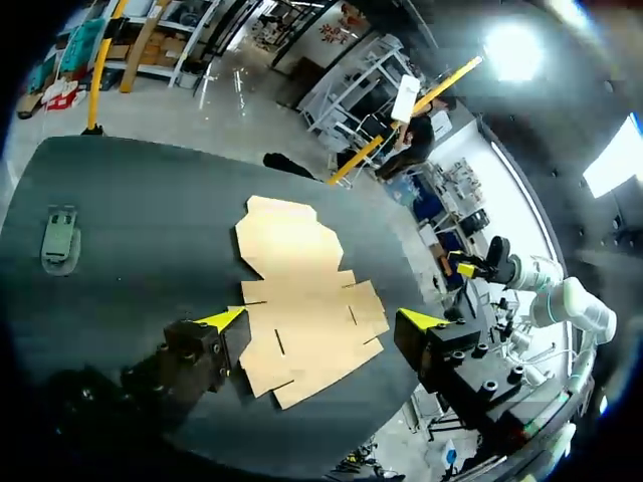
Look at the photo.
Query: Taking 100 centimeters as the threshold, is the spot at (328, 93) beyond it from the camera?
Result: Yep.
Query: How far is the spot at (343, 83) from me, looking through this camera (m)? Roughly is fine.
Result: 2.52
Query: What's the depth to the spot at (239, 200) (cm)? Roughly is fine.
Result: 40
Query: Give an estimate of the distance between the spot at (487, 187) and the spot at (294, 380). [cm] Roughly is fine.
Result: 501
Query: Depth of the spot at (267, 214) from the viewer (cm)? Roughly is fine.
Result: 43
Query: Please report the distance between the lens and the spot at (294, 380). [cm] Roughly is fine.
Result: 28
